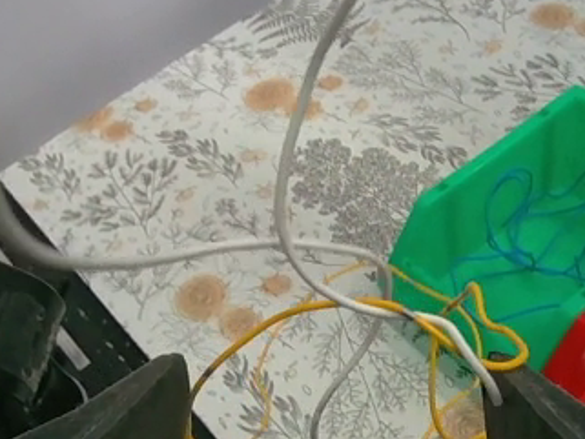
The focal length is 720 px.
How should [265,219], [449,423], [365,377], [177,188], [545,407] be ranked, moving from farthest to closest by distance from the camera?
[177,188] > [265,219] > [365,377] > [449,423] > [545,407]

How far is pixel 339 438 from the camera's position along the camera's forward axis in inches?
16.60

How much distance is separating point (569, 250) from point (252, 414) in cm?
23.7

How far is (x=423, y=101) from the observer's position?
23.80 inches

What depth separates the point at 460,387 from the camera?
42.6cm

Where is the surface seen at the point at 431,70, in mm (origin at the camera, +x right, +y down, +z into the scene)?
(121, -130, 630)

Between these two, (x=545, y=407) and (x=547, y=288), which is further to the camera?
(x=547, y=288)

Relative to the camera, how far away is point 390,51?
0.659 m

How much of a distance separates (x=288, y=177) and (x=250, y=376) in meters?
0.179

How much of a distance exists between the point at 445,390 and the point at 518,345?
6.3cm

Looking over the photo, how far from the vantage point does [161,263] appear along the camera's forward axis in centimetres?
54.1

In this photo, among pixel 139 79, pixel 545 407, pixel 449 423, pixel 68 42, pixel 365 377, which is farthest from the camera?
pixel 139 79

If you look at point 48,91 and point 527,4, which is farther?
point 48,91

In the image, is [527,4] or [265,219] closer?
[265,219]

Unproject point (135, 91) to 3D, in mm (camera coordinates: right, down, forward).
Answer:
(-147, -119, 699)

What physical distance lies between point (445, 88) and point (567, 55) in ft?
0.354

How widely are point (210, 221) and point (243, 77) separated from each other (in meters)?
0.176

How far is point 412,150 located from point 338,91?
0.102 meters

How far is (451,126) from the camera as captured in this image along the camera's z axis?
57.8 centimetres

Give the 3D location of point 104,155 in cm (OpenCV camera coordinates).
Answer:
(-16.3, -5.5, 64.5)

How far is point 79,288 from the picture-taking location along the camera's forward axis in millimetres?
552

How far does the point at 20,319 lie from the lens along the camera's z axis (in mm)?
378

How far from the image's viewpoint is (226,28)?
2.642 ft
